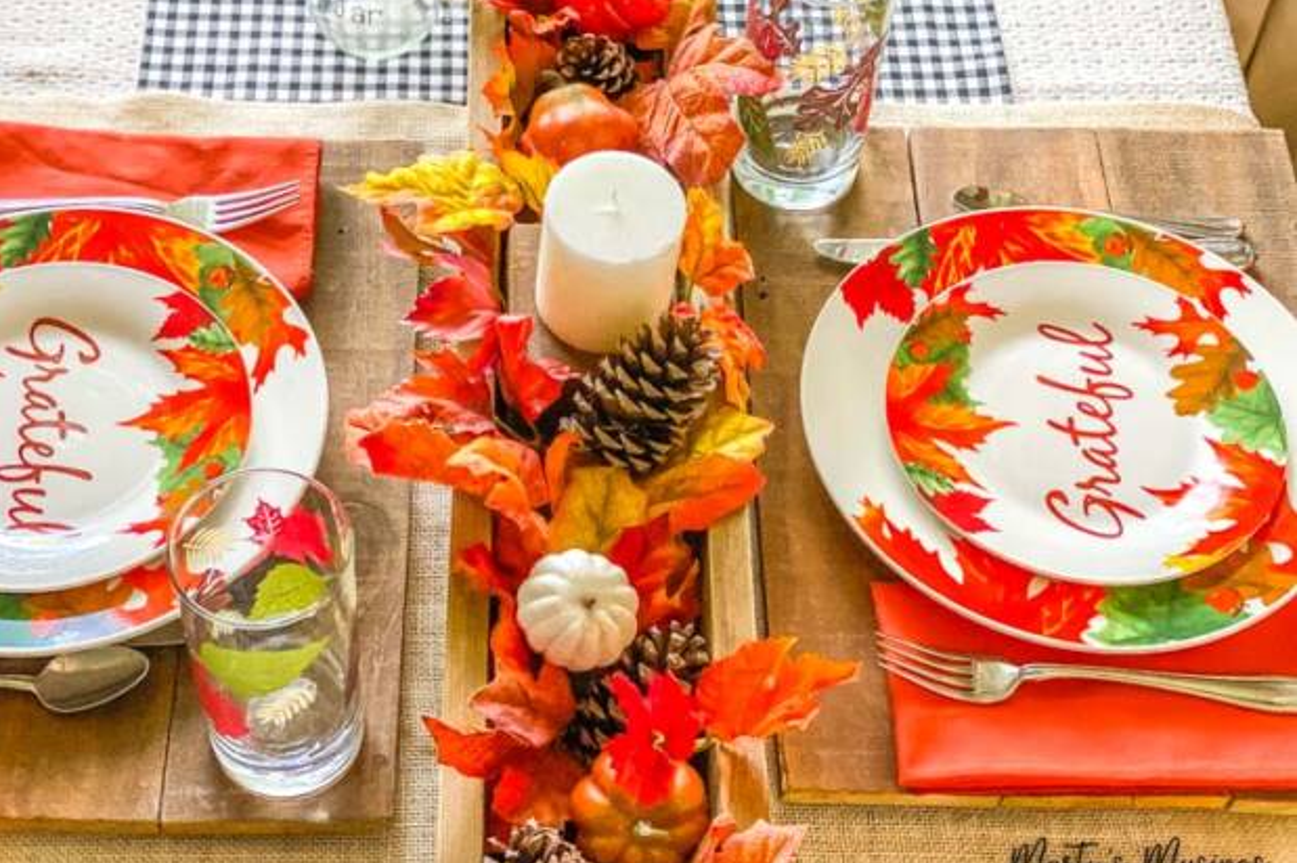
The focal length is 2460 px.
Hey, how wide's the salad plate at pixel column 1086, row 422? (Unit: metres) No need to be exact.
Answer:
Just about 0.2 metres.
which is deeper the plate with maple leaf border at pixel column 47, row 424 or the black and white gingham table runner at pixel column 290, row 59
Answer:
My answer is the black and white gingham table runner.
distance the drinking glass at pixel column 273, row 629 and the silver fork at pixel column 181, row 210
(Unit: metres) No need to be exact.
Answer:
Roughly 0.3 metres.
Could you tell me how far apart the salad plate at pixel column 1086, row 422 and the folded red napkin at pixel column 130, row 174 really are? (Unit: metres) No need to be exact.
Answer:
Around 0.5 metres, point to point.
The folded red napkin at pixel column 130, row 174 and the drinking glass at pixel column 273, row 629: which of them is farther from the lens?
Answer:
the folded red napkin
